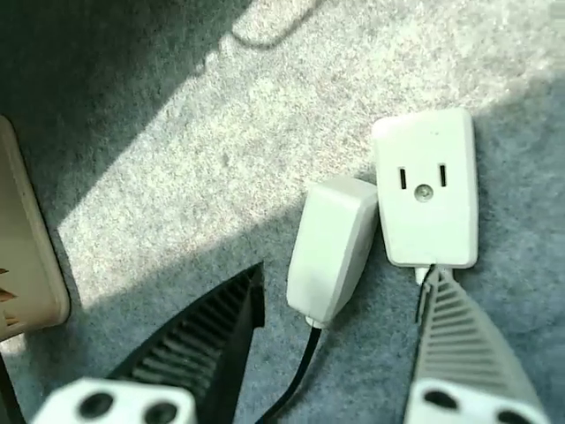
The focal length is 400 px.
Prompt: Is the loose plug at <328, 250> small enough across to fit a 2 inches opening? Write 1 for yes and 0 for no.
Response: 1

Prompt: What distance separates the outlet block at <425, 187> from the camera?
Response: Approx. 5.0 inches

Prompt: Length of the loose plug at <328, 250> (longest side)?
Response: Approx. 2.3 inches

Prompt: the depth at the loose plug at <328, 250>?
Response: Approx. 5.6 inches

